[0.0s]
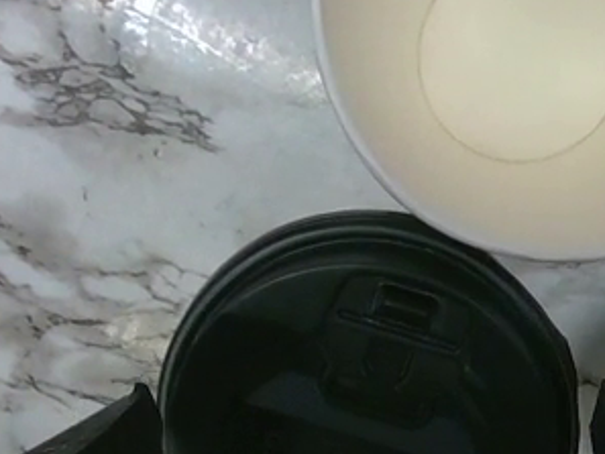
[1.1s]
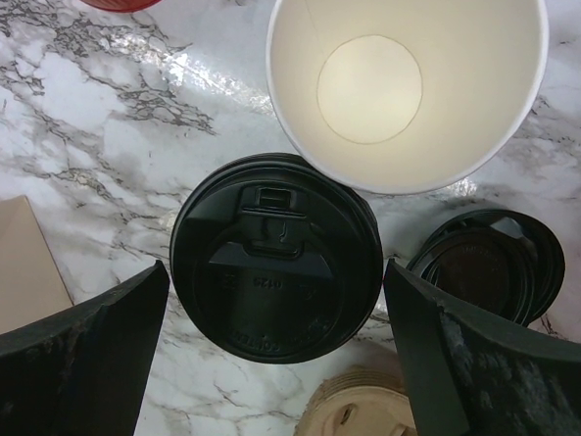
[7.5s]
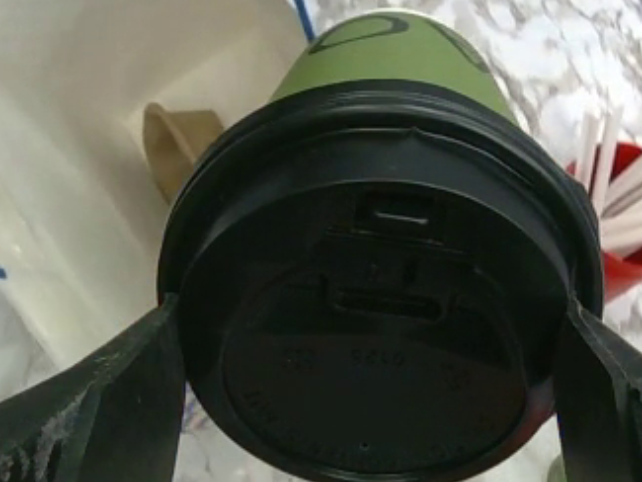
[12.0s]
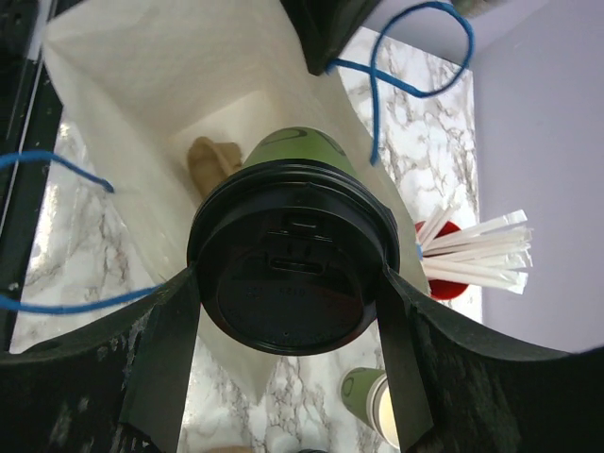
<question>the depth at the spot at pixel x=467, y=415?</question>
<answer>67 mm</answer>
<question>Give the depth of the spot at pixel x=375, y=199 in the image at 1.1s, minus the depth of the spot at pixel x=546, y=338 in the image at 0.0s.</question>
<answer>118 mm</answer>
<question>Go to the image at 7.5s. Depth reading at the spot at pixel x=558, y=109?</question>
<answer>768 mm</answer>
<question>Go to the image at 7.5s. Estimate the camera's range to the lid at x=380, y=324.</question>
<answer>140 mm</answer>
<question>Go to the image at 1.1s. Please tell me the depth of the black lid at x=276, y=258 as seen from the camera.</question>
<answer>147 mm</answer>
